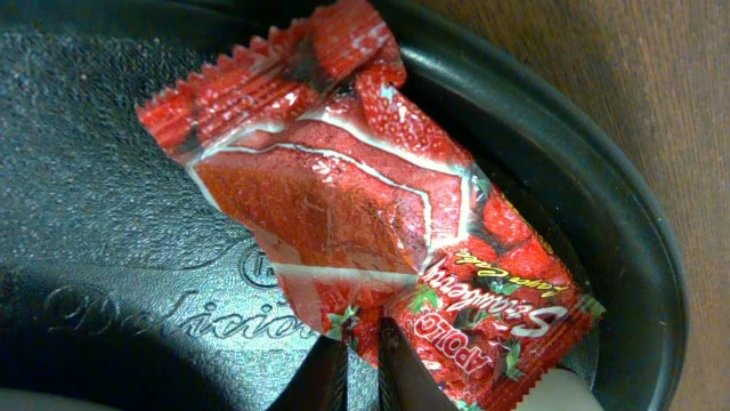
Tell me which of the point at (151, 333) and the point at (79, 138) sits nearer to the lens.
the point at (79, 138)
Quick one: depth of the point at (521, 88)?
7.2 cm
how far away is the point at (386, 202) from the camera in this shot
7.4 cm
